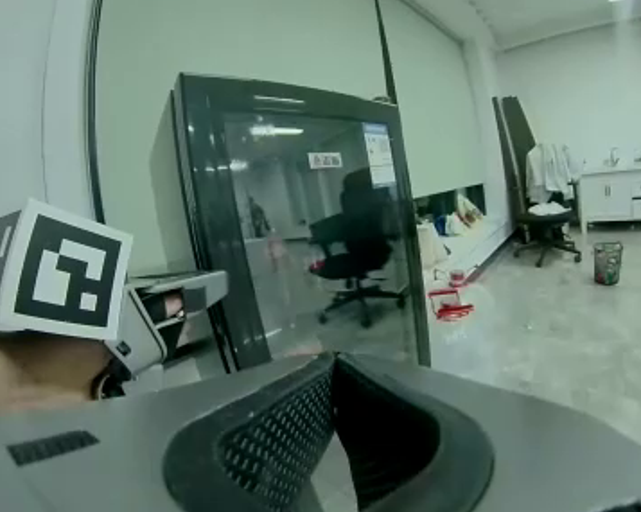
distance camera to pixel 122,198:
784 mm
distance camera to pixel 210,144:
285 mm
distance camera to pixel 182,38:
824 mm
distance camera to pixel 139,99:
773 mm
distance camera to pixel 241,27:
971 mm
